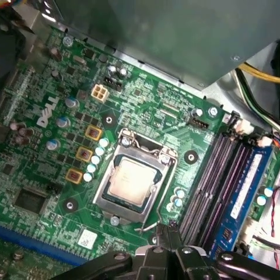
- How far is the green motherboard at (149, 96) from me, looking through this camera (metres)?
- About 0.194 metres.
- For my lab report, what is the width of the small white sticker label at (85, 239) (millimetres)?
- About 13 millimetres.
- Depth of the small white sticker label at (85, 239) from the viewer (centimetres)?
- About 18.5 centimetres.
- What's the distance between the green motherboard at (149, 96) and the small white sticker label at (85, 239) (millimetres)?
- About 128 millimetres.
